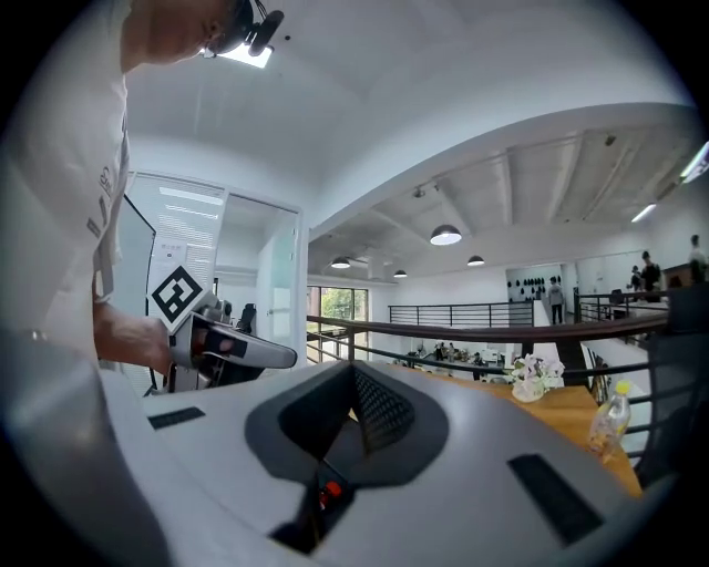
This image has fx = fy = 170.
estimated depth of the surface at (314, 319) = 2.035 meters
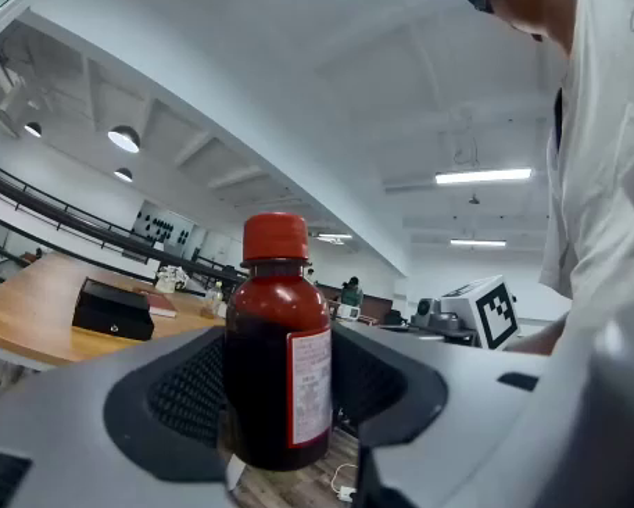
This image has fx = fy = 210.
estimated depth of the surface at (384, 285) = 6.185 meters
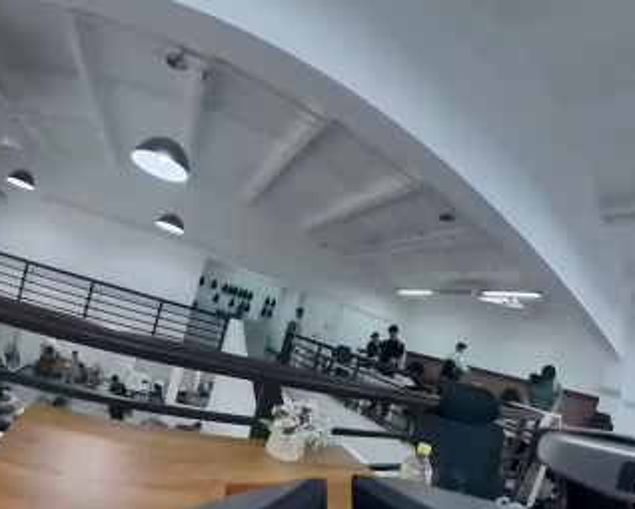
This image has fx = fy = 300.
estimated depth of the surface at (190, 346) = 0.957 meters
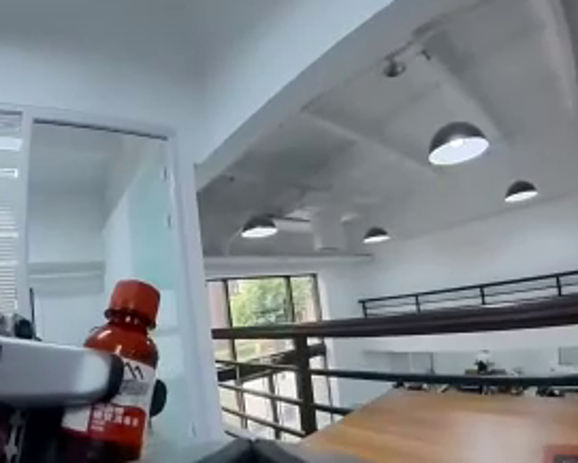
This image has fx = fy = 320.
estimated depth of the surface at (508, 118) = 4.787 meters
